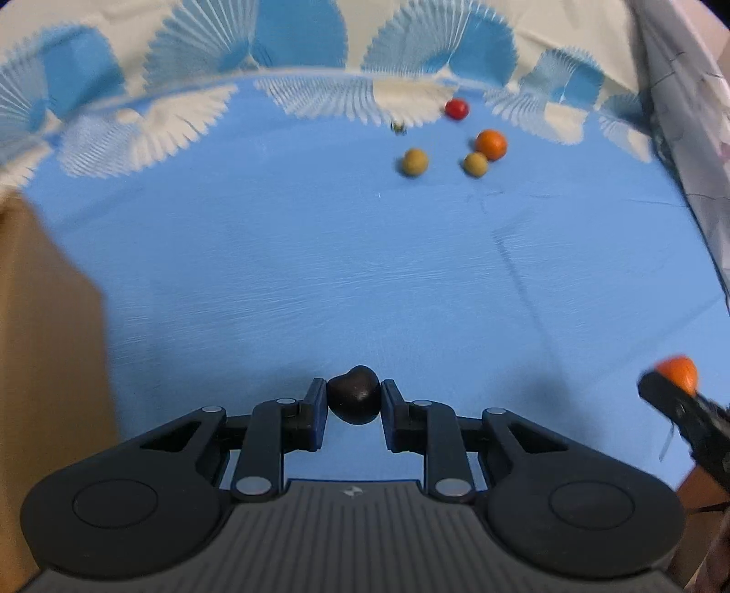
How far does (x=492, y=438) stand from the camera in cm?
8.3

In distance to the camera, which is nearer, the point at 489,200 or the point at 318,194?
the point at 318,194

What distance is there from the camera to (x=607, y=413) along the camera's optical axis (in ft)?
0.771

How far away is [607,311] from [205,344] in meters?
0.376

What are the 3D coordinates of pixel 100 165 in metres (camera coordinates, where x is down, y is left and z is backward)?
(-0.160, 0.291, -0.281)

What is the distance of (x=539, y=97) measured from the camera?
47.0cm

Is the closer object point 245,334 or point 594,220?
point 245,334

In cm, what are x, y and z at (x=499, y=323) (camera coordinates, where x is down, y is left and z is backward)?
(1.4, -11.8, -26.1)

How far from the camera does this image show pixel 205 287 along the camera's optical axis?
0.793 ft

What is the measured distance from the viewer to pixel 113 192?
0.269 metres

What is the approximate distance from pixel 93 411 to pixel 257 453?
0.586 feet

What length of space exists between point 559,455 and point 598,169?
546 millimetres

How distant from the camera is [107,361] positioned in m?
0.205

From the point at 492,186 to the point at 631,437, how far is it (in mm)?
299

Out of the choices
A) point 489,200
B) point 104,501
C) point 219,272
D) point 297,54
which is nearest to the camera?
point 104,501

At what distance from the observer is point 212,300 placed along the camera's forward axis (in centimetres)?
23.8

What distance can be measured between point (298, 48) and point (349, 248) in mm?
309

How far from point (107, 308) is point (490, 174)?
402mm

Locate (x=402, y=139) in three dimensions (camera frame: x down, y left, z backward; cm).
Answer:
(-18.6, -5.2, -34.4)

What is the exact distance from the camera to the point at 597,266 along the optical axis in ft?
1.017

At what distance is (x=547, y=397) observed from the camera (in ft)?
0.776

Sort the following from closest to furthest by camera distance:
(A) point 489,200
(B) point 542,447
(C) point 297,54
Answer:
(B) point 542,447 < (A) point 489,200 < (C) point 297,54

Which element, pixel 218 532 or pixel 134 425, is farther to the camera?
pixel 134 425
